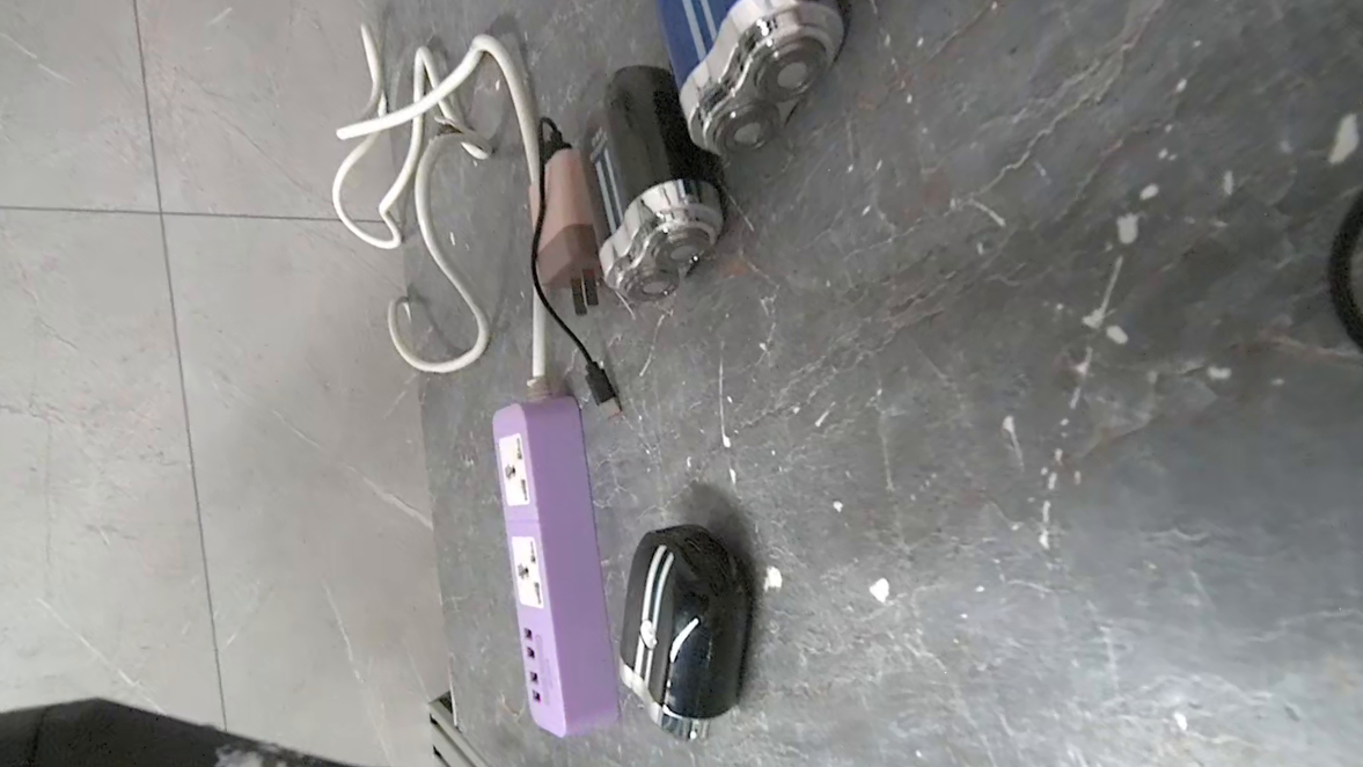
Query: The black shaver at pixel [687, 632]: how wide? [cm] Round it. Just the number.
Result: 5
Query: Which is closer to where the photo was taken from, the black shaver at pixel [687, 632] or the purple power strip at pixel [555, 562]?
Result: black shaver
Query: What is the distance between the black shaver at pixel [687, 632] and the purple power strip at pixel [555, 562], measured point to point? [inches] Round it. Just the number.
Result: 5
